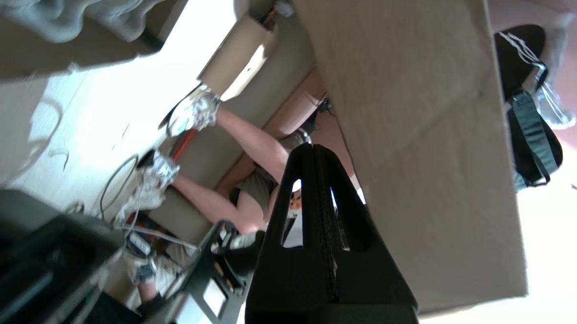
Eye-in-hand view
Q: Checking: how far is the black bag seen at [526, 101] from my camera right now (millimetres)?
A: 744mm
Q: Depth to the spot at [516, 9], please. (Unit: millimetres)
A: 927mm
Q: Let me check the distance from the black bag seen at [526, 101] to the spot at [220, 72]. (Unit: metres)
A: 0.817m
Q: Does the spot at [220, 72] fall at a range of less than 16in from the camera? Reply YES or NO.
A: NO
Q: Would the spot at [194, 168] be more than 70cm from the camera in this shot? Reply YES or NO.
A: YES
